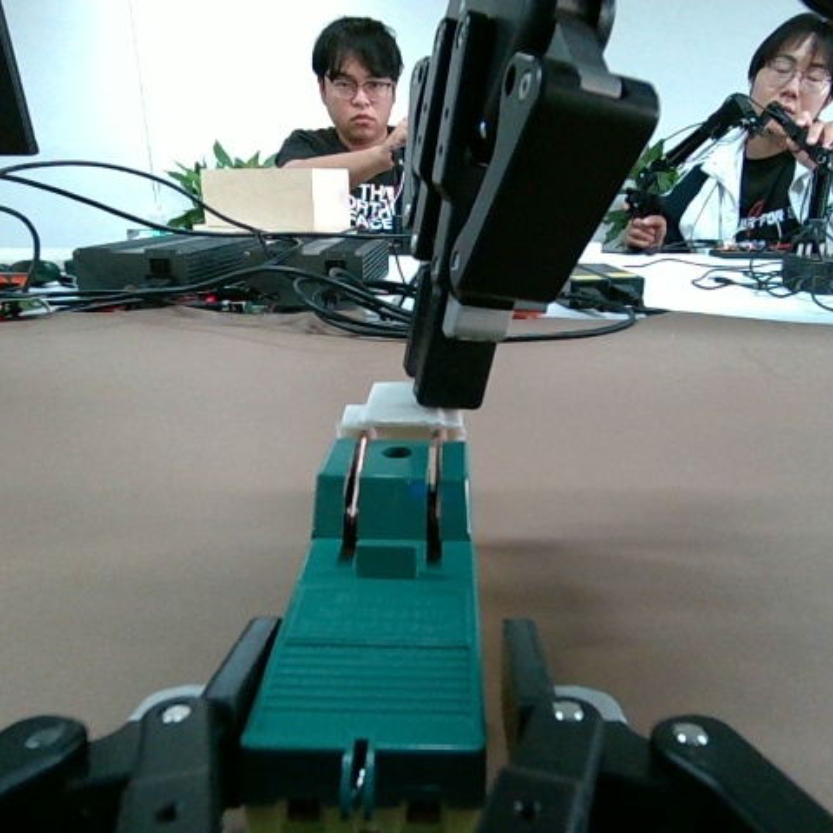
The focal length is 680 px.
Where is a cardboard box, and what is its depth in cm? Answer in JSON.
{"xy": [264, 198], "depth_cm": 112.0}
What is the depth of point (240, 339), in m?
0.538
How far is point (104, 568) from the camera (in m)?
0.225
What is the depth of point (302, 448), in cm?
32.6
